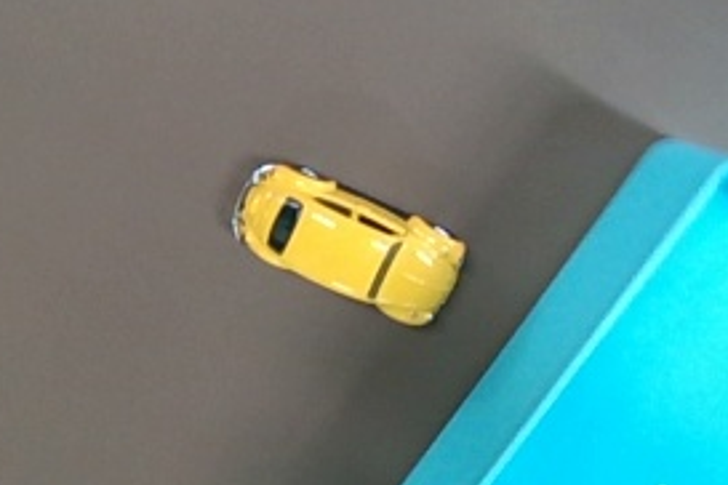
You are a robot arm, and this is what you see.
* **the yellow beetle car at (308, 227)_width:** 4.4cm
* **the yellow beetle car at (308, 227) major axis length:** 10.8cm
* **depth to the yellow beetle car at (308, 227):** 46.7cm
